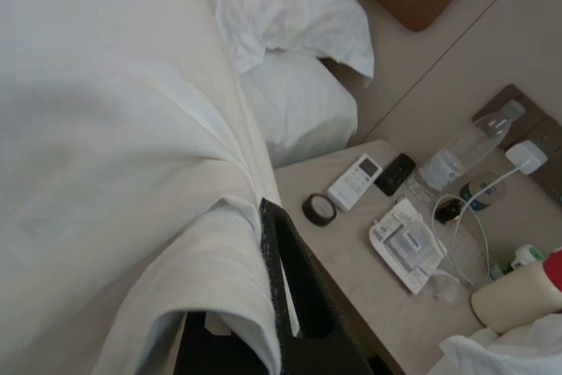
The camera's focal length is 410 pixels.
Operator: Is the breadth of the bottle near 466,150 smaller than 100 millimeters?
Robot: yep
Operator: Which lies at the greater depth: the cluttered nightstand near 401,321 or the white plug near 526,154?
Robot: the white plug
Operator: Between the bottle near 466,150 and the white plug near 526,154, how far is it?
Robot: 104 millimeters
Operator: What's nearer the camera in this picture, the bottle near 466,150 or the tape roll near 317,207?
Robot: the tape roll
